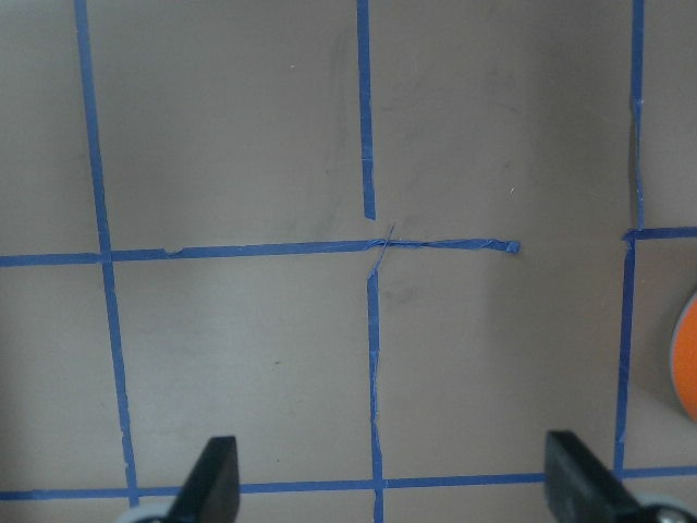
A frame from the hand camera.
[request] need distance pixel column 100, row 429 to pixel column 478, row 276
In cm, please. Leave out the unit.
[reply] 39.7
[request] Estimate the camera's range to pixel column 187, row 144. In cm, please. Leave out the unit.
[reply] 45.4
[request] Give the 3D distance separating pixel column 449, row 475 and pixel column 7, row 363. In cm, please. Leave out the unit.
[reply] 44.6
